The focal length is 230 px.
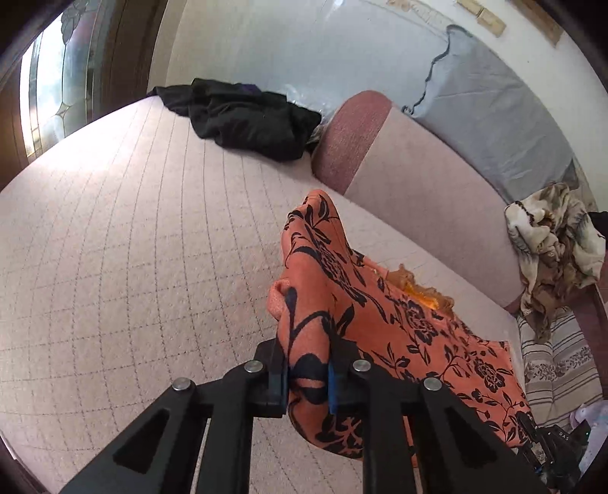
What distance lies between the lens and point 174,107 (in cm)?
39.0

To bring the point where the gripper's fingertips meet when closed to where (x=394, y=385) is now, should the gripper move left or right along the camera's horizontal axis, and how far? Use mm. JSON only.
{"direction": "right", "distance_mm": 33}

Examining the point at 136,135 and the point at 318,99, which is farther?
the point at 318,99

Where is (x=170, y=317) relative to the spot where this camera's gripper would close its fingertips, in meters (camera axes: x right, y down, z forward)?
(-0.130, 0.021, 0.067)

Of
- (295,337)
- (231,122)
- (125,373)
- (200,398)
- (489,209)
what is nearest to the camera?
(200,398)

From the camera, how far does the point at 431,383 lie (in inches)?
2.63

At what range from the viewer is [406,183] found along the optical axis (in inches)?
17.37

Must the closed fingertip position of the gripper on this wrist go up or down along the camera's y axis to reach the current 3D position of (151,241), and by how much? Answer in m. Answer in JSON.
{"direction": "up", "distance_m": 0.057}

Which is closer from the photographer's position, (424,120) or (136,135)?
(136,135)

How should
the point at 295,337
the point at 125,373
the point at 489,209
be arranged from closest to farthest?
the point at 295,337
the point at 125,373
the point at 489,209

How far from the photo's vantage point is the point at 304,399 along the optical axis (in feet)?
0.272

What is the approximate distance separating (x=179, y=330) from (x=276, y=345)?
0.147m

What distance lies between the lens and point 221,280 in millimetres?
246

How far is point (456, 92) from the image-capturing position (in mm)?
370

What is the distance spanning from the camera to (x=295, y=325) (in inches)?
3.96

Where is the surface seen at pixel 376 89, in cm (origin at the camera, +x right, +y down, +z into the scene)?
(22.1, -52.1, 54.5)

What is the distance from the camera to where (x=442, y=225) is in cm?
46.2

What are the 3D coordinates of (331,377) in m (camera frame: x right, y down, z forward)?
(0.011, 0.044, 0.080)

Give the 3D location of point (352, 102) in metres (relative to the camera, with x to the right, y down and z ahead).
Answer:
(0.114, -0.368, 0.444)

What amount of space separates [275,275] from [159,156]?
0.293 m

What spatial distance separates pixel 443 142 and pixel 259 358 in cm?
63.0

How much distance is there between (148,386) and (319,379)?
0.558ft

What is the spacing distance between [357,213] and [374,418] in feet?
1.400

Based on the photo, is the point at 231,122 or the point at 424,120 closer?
the point at 231,122

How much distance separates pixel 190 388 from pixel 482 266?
2.145ft

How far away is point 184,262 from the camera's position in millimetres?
238

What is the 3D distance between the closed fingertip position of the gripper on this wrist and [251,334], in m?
0.114
